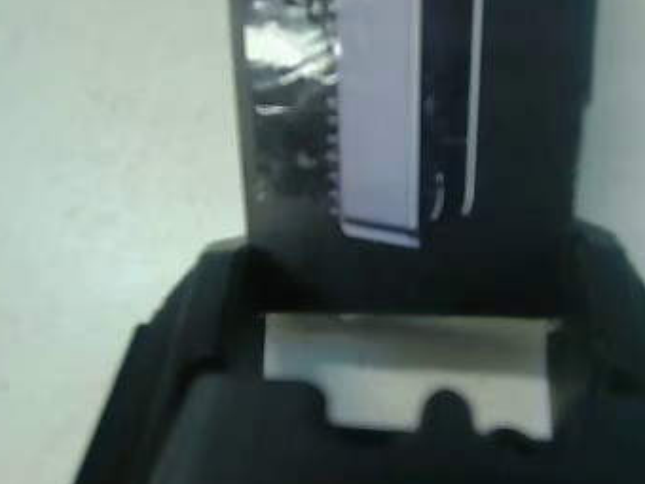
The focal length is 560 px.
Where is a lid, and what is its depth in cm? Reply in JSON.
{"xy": [416, 37], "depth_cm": 9.7}
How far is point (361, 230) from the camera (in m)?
0.101
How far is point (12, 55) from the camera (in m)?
0.138
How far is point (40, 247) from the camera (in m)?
0.130
